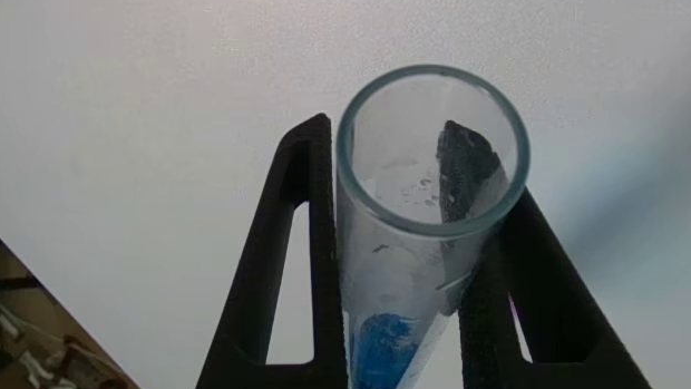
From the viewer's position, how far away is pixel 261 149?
0.284 m

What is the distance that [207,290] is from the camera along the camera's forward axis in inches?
13.81

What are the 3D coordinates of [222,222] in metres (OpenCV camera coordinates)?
(-0.055, 0.012, 0.319)

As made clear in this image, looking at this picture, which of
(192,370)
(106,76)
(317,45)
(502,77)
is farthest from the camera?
(192,370)

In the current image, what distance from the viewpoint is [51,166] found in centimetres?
36.3

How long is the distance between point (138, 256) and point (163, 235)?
0.029m

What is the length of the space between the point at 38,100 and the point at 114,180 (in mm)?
53

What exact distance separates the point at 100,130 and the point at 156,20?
0.076 meters

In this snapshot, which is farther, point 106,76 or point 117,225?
point 117,225

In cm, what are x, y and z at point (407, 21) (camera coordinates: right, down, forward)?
(1.9, -5.4, 22.3)

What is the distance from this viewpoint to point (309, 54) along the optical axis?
0.248m

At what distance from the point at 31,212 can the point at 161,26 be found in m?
0.176

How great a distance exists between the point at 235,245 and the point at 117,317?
12.6 cm

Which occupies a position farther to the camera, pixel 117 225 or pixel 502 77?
pixel 117 225

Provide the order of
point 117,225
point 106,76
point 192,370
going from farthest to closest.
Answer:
point 192,370
point 117,225
point 106,76

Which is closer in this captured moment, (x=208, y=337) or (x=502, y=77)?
(x=502, y=77)

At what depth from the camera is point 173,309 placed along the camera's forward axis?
1.233 feet

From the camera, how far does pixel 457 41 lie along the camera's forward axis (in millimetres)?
218

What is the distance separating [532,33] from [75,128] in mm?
225

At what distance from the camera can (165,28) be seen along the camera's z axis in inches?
10.82

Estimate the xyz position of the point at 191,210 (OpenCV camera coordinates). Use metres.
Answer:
(-0.070, 0.007, 0.325)

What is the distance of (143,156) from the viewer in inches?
12.65

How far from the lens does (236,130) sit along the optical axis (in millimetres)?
284
